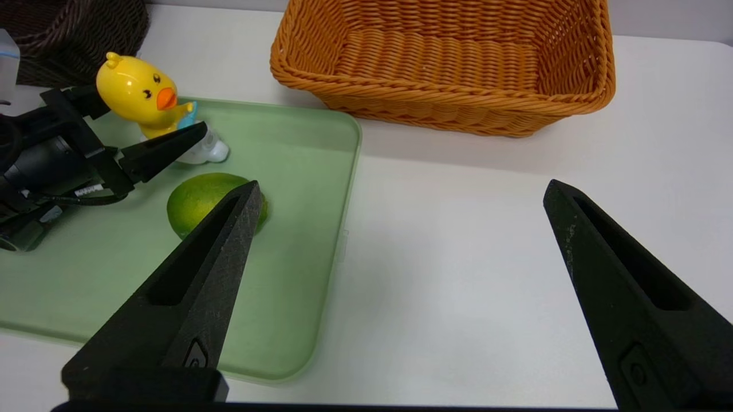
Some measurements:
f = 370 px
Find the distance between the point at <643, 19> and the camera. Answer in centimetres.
approximately 41.9cm
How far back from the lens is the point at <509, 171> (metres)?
approximately 0.369m
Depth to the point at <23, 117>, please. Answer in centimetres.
approximately 27.8cm
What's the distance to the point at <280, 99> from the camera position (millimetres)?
approximately 427mm
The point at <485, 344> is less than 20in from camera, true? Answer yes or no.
yes
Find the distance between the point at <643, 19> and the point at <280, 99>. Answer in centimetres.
approximately 42.5cm
